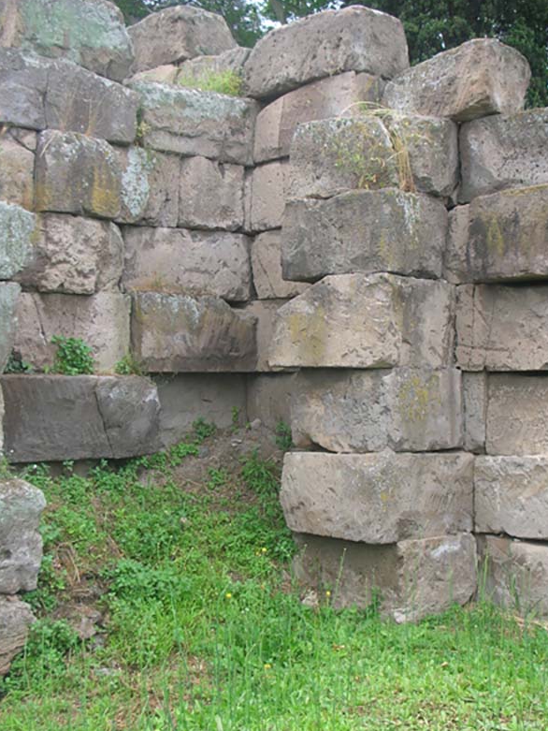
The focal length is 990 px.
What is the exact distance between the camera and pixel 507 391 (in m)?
5.70

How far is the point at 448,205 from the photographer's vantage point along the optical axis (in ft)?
19.4

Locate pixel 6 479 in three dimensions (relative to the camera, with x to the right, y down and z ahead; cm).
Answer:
(-128, 54, 474)

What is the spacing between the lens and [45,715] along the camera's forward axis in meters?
4.28

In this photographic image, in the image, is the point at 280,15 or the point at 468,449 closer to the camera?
the point at 468,449

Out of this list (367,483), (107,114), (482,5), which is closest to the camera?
(367,483)

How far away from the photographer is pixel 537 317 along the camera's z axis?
551 centimetres

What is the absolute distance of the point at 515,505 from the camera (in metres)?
5.56

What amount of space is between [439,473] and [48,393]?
7.75 ft

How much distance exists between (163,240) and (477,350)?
7.97 feet

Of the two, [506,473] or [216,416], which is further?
[216,416]

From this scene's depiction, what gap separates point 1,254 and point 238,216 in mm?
2728

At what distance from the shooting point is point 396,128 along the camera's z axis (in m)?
5.75

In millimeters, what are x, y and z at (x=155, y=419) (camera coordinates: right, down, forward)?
(-776, 356, 6500)

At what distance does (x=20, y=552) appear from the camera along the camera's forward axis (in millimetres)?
4685

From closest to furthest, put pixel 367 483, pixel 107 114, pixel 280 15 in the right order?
pixel 367 483
pixel 107 114
pixel 280 15

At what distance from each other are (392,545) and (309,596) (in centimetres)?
60

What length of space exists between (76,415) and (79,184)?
149cm

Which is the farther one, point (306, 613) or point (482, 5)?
point (482, 5)

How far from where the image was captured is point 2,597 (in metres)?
4.65

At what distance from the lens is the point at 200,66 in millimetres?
7833

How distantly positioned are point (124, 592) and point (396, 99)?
11.3 feet

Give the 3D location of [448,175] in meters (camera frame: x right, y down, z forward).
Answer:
(1.03, -1.12, 5.83)
